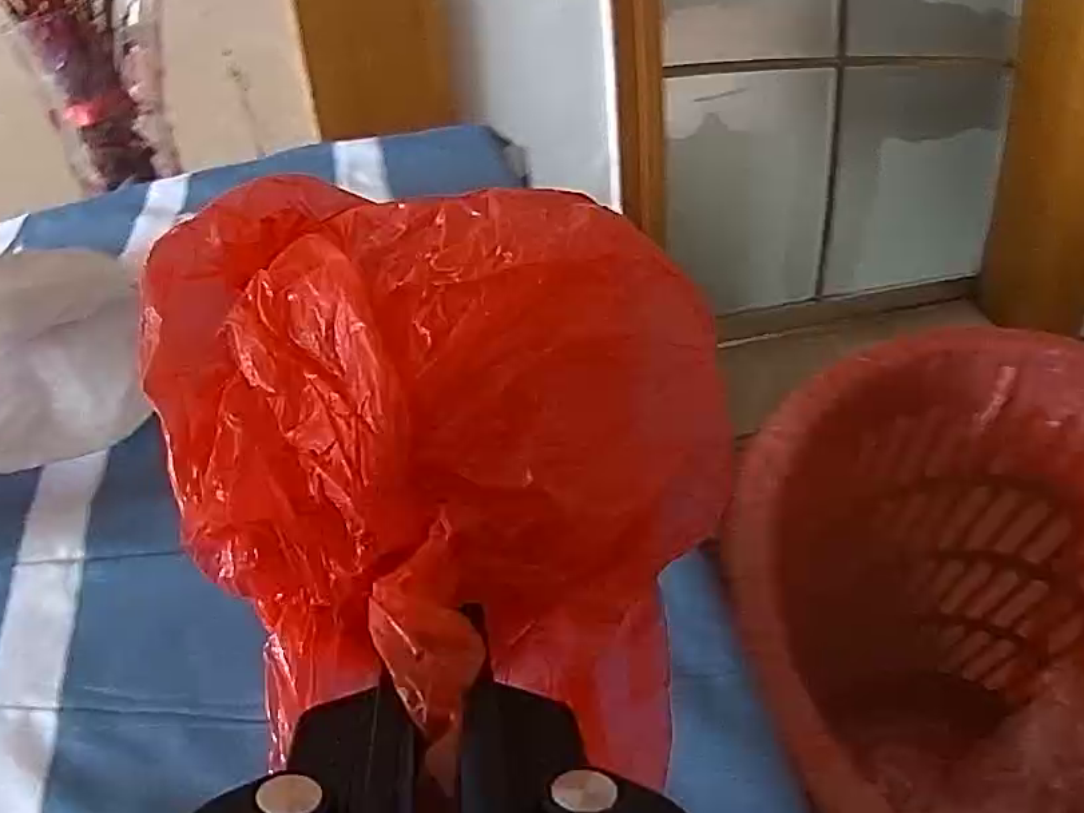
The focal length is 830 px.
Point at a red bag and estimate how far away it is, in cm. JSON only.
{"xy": [425, 413], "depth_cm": 11.1}
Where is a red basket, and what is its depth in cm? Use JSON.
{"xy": [1053, 627], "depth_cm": 33.6}
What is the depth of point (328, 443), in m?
0.113
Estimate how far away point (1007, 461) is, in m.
0.321
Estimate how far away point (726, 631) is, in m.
0.209
